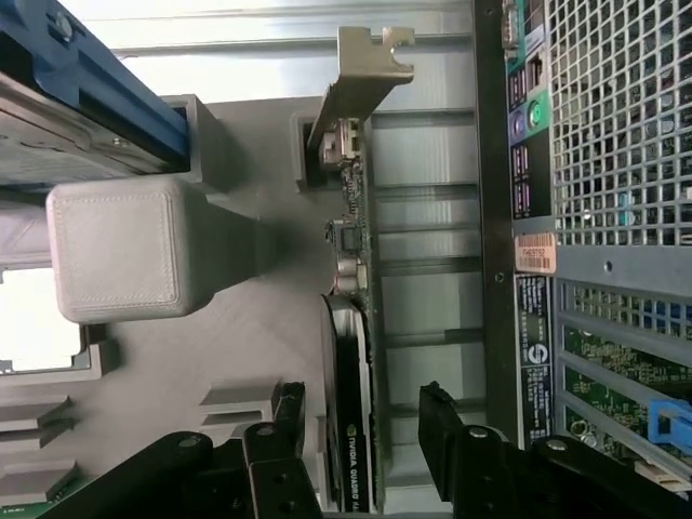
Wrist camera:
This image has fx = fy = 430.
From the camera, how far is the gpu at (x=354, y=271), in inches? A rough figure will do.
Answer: 6 inches
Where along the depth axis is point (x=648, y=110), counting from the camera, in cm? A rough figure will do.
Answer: 12 centimetres
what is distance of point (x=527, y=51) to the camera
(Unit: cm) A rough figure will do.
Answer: 19 centimetres
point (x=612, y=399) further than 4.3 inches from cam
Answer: Yes
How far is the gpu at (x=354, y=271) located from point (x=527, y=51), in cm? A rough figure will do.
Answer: 13 centimetres
